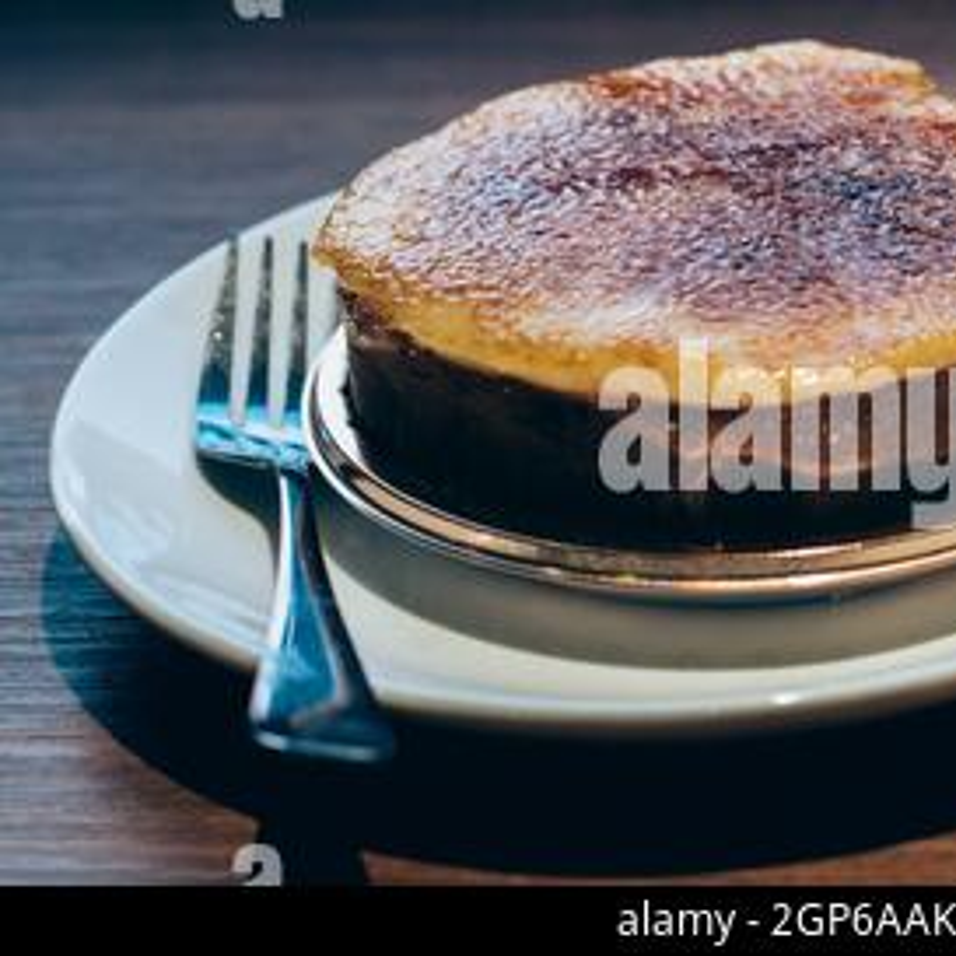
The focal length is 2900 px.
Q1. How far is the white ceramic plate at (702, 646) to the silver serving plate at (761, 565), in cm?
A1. Around 1.4 centimeters

